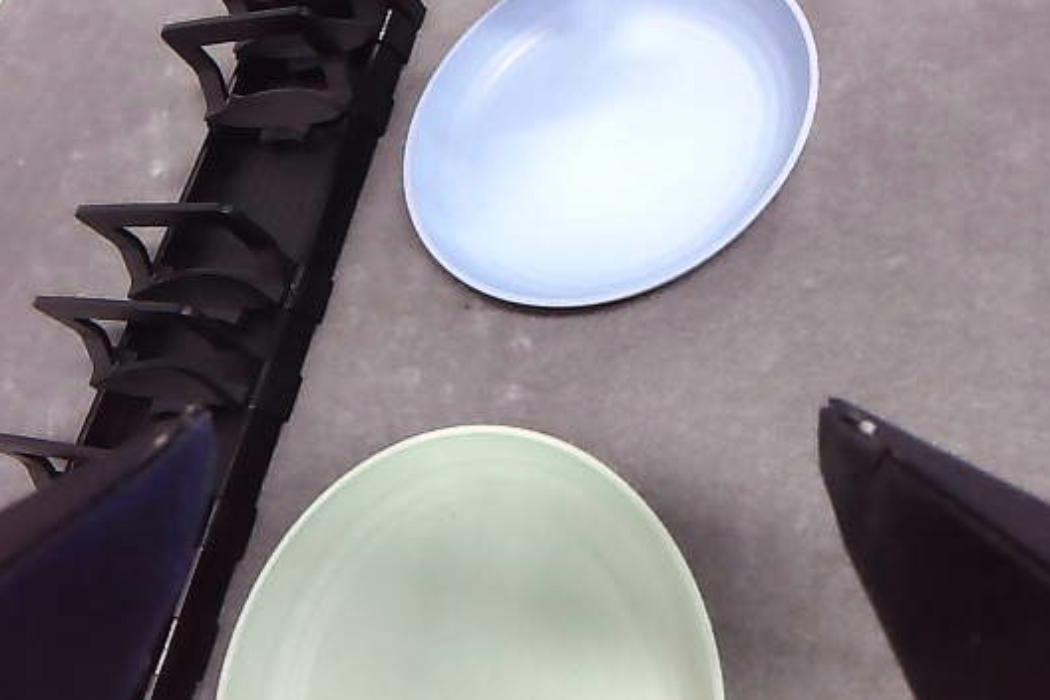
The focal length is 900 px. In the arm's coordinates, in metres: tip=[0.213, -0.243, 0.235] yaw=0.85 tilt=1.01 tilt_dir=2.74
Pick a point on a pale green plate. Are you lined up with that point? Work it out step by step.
Pale green plate: at (478, 579)
Spot straight below the gripper: (819, 660)
Error right in the picture ≈ -0.122 m
Error up in the picture ≈ 0.037 m
Picture right, in the arm's axes = (cos(yaw), sin(yaw)) = (cos(0.85), sin(0.85)) = (0.660, 0.751)
Picture up, in the arm's axes = (-sin(yaw), cos(yaw)) = (-0.751, 0.660)
Move = error right * picture right + error up * picture up = -0.122 * (0.660, 0.751) + 0.037 * (-0.751, 0.660) = (-0.108, -0.067) m
New position = tip + move = (0.213, -0.243) + (-0.108, -0.067) = (0.105, -0.310) m
Length of the move = sqrt((-0.108)^2 + (-0.067)^2) = 0.127 m
Lined up (within 0.02 m)? 0.127 >= 0.02, so no
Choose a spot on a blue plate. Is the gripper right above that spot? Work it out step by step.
Blue plate: at (607, 130)
Spot straight below the gripper: (819, 660)
Error right in the picture ≈ -0.053 m
Error up in the picture ≈ 0.236 m
Picture right, in the arm's axes = (cos(yaw), sin(yaw)) = (cos(0.85), sin(0.85)) = (0.660, 0.751)
Picture up, in the arm's axes = (-sin(yaw), cos(yaw)) = (-0.751, 0.660)
Move = error right * picture right + error up * picture up = -0.053 * (0.660, 0.751) + 0.236 * (-0.751, 0.660) = (-0.212, 0.116) m
New position = tip + move = (0.213, -0.243) + (-0.212, 0.116) = (0.001, -0.127) m
Length of the move = sqrt((-0.212)^2 + 0.116^2) = 0.242 m
Lined up (within 0.02 m)? 0.242 >= 0.02, so no
